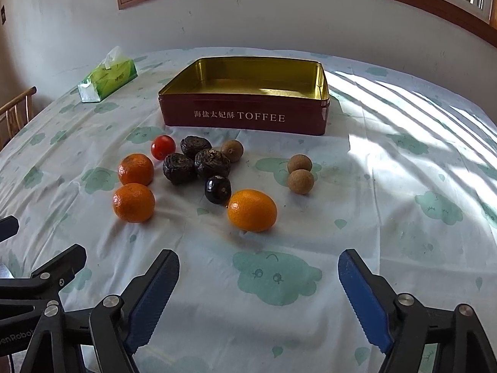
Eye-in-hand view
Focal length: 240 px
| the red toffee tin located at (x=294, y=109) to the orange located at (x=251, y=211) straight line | 15.5 cm. |
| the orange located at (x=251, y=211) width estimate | 4.0 cm. |
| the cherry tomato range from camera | 25.2 cm. |
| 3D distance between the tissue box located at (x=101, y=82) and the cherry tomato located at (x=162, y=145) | 33.7 cm. |
